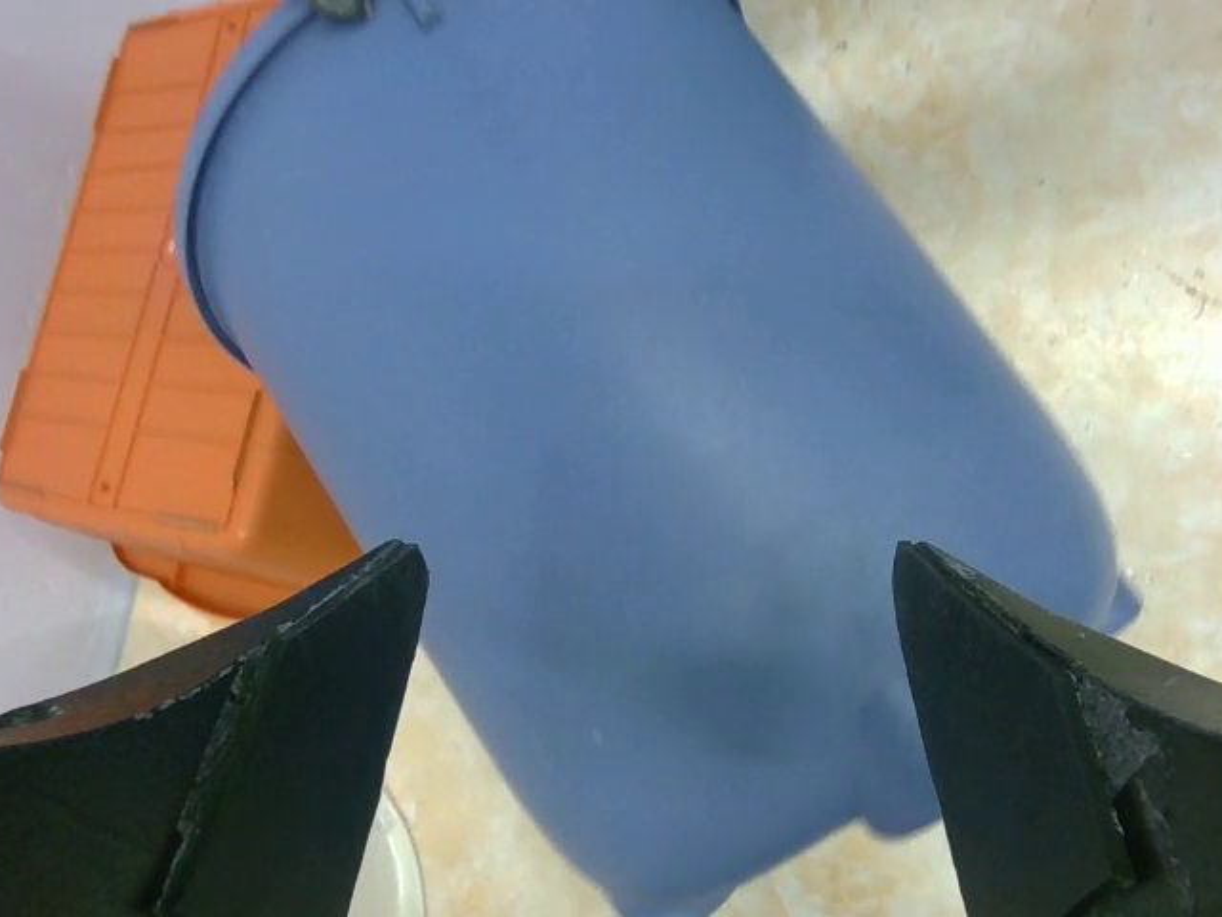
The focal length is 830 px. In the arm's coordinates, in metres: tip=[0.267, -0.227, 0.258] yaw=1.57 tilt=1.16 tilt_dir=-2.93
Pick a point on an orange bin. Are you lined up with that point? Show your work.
Orange bin: pixel (149, 449)
Where the gripper would land, going straight down: (749, 588)
Gap right in the picture ≈ -0.349 m
Gap up in the picture ≈ 0.089 m
Picture right, in the arm's axes = (cos(yaw), sin(yaw)) = (cos(1.57), sin(1.57)) = (0.001, 1.000)
Picture up, in the arm's axes = (-sin(yaw), cos(yaw)) = (-1.000, 0.001)
Move = gap right × picture right + gap up × picture up = -0.349 × (0.001, 1.000) + 0.089 × (-1.000, 0.001) = (-0.089, -0.349) m
Target = tip + move = (0.267, -0.227) + (-0.089, -0.349) = (0.178, -0.576) m
Length of the move = √((-0.089)² + (-0.349)²) = 0.360 m
Lined up (within 0.02 m)? 0.360 ≥ 0.02, so no
